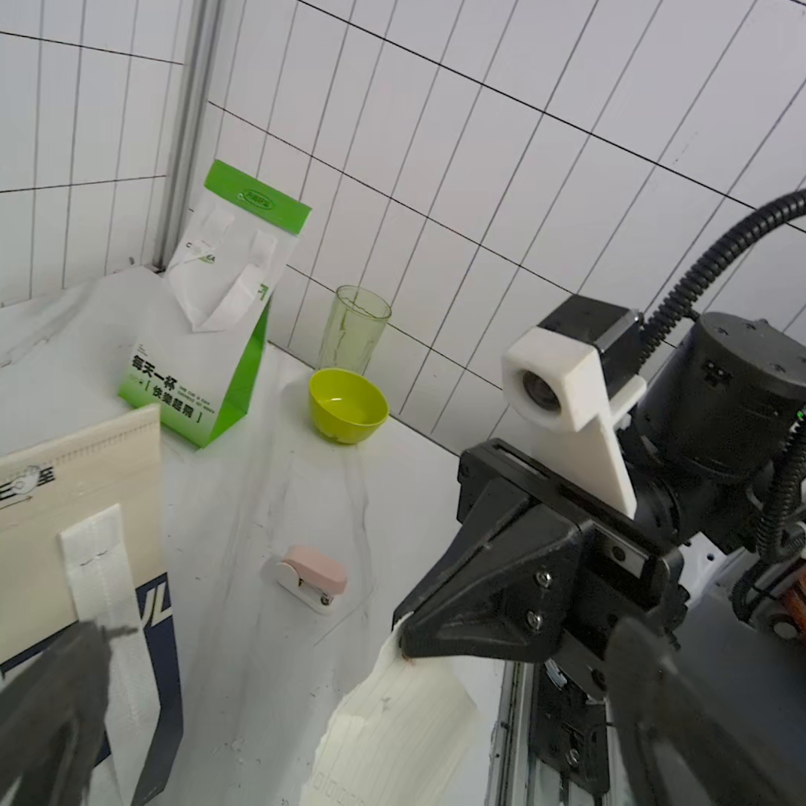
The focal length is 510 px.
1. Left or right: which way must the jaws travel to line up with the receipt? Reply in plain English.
Relative to the gripper, the receipt is on the right.
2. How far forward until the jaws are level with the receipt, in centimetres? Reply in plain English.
Depth-wise, along the approach, the receipt lies in front of the fingers by 5.4 cm.
